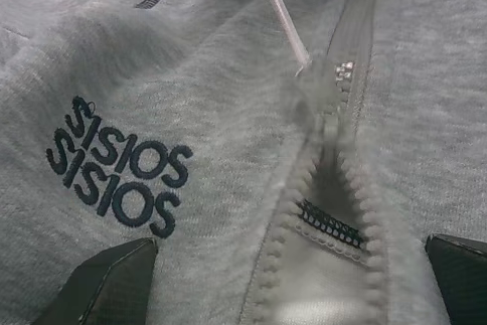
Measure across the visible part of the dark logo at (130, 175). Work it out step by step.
Actual size ≈ 3.5 cm
Edge pixels: (51, 138), (180, 198)
Apparent size = √((180 − 51)² + (198 − 138)²) = 142 px
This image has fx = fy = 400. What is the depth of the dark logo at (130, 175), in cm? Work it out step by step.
Distance = focal length × actual size ÷ apparent size = 400 × 3.5 ÷ 142 = 9.9 cm
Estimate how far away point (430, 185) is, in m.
0.105
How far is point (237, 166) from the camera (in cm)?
10.8
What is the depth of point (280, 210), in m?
0.097
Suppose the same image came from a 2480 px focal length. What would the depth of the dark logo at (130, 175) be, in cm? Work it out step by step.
Distance = focal length × actual size ÷ apparent size = 2480 × 3.5 ÷ 142 = 61.1 cm
